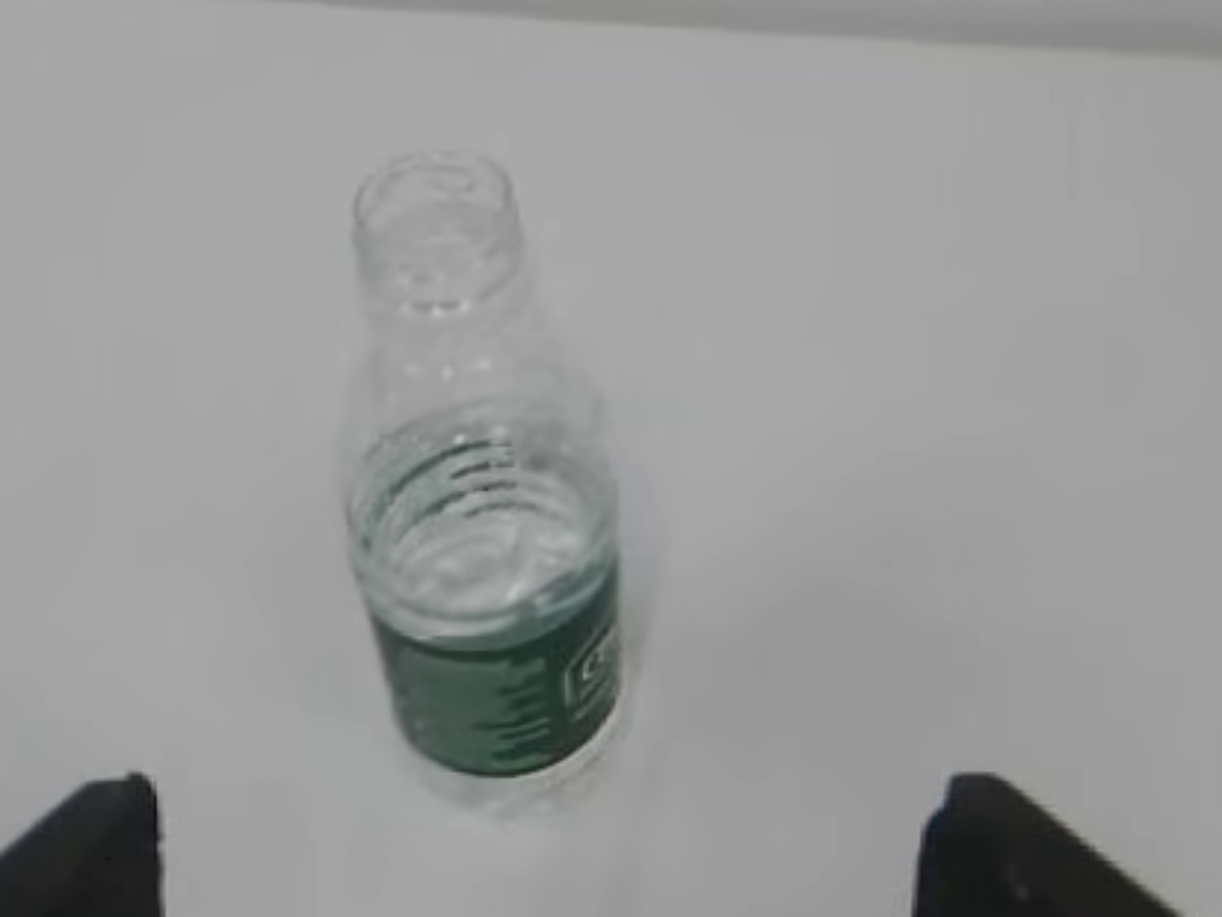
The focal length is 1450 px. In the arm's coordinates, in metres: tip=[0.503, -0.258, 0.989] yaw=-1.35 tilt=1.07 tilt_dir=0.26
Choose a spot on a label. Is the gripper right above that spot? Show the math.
Label: at (498, 711)
Going straight down, the gripper lands: below the image
Gap right in the image: about -0.015 m
Gap up in the image: about 0.109 m
Image right, in the arm's axes = (cos(yaw), sin(yaw)) = (cos(-1.35), sin(-1.35)) = (0.219, -0.976)
Image up, in the arm's axes = (-sin(yaw), cos(yaw)) = (0.976, 0.219)
Move = gap right * image right + gap up * image up = -0.015 * (0.219, -0.976) + 0.109 * (0.976, 0.219) = (0.103, 0.039) m
Goal = tip + move = (0.503, -0.258) + (0.103, 0.039) = (0.606, -0.219) m
Length of the move = sqrt(0.103^2 + 0.039^2) = 0.110 m
Lined up (within 0.02 m)? 0.110 >= 0.02, so no
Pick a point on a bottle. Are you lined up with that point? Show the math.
Bottle: at (480, 480)
Going straight down, the gripper lands: below the image
Gap right in the image: about -0.015 m
Gap up in the image: about 0.129 m
Image right, in the arm's axes = (cos(yaw), sin(yaw)) = (cos(-1.35), sin(-1.35)) = (0.219, -0.976)
Image up, in the arm's axes = (-sin(yaw), cos(yaw)) = (0.976, 0.219)
Move = gap right * image right + gap up * image up = -0.015 * (0.219, -0.976) + 0.129 * (0.976, 0.219) = (0.123, 0.043) m
Goal = tip + move = (0.503, -0.258) + (0.123, 0.043) = (0.626, -0.215) m
Length of the move = sqrt(0.123^2 + 0.043^2) = 0.130 m
Lined up (within 0.02 m)? 0.130 >= 0.02, so no
